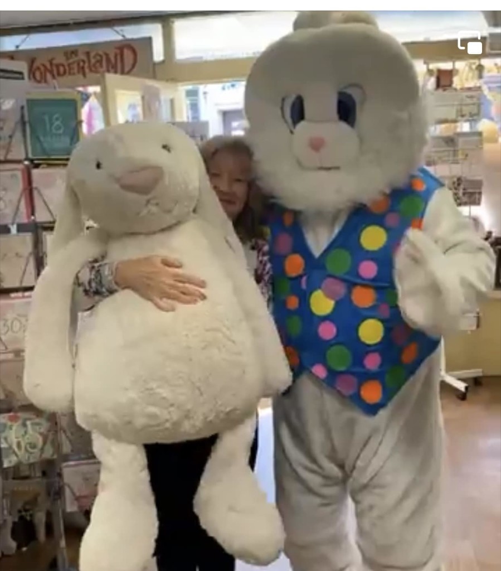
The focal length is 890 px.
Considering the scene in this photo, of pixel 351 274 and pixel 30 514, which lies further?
pixel 30 514

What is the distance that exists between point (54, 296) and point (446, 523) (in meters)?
1.50

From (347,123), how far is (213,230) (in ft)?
0.91

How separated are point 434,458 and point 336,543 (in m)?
0.23

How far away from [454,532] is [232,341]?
1.34 meters

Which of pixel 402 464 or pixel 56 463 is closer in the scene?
pixel 402 464

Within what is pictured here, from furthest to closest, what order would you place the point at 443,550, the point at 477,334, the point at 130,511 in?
the point at 477,334, the point at 443,550, the point at 130,511

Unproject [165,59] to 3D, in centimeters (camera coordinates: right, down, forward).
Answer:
(-39, -104, 406)

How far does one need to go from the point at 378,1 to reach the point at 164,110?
1983 mm

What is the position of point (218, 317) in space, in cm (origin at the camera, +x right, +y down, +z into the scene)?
(-5, 5, 129)

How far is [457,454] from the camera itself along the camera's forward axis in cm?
302

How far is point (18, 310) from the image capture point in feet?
6.60

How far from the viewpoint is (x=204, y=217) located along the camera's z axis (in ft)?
4.50

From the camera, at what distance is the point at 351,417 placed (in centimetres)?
144

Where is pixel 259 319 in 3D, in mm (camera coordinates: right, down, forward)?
(14, 52, 1354)

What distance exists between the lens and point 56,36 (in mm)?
3863

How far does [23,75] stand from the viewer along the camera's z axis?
1.96 m

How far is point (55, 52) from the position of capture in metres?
2.52

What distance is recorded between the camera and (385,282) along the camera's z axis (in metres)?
1.41

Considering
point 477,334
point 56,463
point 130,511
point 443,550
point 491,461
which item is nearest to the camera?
point 130,511

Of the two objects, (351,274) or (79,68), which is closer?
(351,274)

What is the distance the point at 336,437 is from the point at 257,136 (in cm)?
51

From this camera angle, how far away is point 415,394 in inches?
57.8
